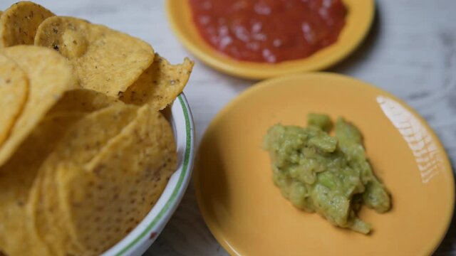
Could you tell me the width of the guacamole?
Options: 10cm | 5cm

5cm

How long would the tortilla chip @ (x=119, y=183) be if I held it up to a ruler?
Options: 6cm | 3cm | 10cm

6cm

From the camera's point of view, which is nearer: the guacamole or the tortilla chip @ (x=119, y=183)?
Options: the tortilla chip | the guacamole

the tortilla chip

